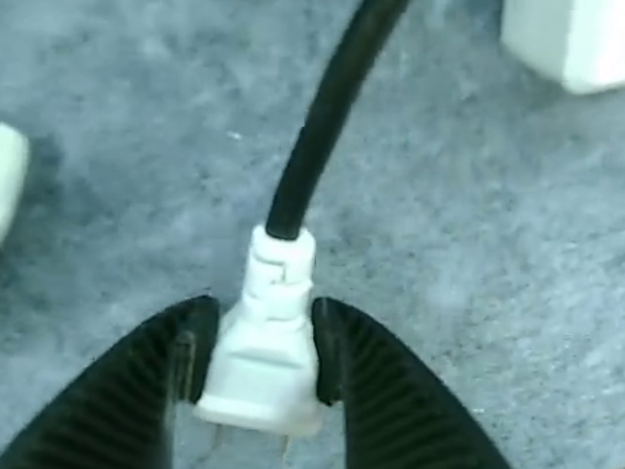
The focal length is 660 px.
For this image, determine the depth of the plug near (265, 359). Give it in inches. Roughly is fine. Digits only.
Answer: 5
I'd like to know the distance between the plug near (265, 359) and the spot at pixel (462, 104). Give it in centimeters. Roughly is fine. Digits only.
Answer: 6
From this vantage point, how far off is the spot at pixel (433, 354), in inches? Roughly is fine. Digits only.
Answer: 6
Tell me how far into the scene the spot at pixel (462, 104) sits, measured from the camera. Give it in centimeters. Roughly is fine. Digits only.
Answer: 12
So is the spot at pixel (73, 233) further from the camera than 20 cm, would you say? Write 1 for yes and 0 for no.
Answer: 0
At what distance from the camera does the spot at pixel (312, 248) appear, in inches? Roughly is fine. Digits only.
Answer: 4
